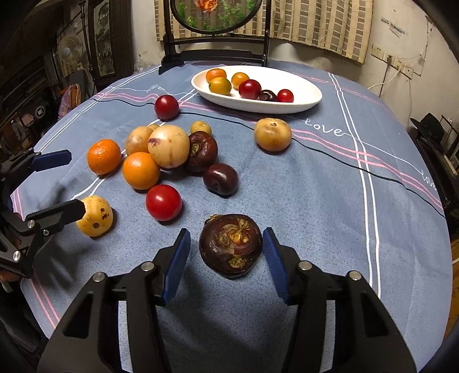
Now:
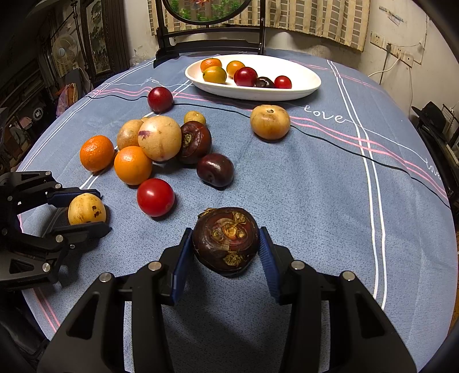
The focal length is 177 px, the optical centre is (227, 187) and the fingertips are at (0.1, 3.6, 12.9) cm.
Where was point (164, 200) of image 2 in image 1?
[172, 205]
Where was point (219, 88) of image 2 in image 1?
[224, 99]
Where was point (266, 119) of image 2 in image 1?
[269, 132]
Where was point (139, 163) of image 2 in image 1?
[148, 169]
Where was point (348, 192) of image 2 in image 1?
[345, 202]
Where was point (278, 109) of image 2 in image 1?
[281, 122]
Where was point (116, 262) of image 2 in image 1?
[123, 263]
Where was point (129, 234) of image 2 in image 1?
[136, 237]
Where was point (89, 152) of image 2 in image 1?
[97, 155]
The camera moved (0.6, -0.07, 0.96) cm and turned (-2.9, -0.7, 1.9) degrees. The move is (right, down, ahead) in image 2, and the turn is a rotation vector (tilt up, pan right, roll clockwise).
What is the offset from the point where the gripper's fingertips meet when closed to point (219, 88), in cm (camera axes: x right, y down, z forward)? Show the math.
In image 1: (224, 99)
Lens distortion: too large to triangulate
Depth ≈ 21.4 cm
Right of the camera ≈ -1.1 cm
Down from the camera ≈ -13.5 cm
Offset = (right, down, depth) - fingertips = (-1.1, -13.5, 21.4) - (0.1, 3.6, 12.9) = (-1.2, -17.1, 8.5) cm
If I closed now, would that point be between the fingertips? no
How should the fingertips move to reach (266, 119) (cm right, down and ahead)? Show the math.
In image 1: (269, 132)
Lens distortion: small
Without the rotation = (269, 132) rotated by (2.9, 0.7, -1.9) degrees = (270, 120)
Parallax in x = 270 - 266 = 4 px, too small to triangulate
Depth ≈ 17.0 cm
Right of the camera ≈ 4.0 cm
Down from the camera ≈ -7.0 cm
Offset = (right, down, depth) - fingertips = (4.0, -7.0, 17.0) - (0.1, 3.6, 12.9) = (3.9, -10.6, 4.1) cm
If I closed now, would that point be between the fingertips? no
